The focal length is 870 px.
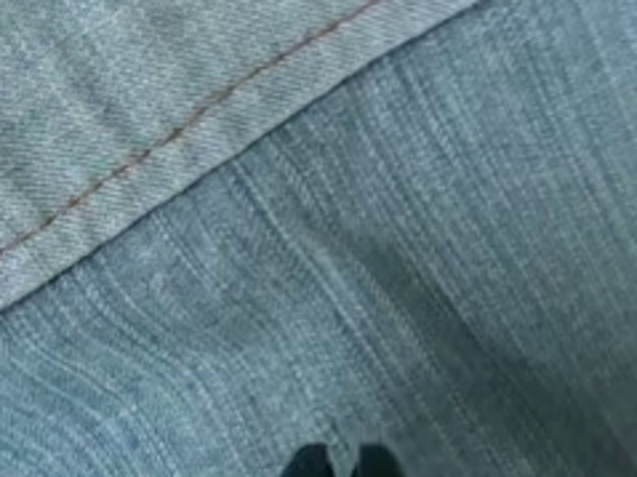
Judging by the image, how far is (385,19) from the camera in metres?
0.12

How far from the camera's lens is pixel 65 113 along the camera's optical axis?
0.12 meters

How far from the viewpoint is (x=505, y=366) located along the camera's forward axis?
5.23 inches

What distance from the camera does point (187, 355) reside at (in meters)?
0.13

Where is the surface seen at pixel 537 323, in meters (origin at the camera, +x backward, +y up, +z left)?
(-0.131, -0.013, -0.033)

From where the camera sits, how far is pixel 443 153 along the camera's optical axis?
0.12 m

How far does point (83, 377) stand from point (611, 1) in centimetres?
9.4

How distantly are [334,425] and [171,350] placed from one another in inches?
1.07

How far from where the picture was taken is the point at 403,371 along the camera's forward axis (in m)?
0.13

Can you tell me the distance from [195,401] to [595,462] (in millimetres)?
64

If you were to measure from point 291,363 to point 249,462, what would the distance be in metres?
0.02

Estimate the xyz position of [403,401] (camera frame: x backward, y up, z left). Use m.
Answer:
(-0.133, -0.025, -0.013)

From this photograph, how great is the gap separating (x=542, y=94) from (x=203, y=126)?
0.157 feet

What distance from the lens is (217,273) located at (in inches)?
5.00

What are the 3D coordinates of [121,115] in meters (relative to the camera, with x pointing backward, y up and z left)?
(-0.121, 0.017, 0.028)

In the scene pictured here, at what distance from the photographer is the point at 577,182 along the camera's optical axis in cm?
12.4

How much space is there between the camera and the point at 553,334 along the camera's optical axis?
0.432 ft

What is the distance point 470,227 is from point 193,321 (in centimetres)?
4.3
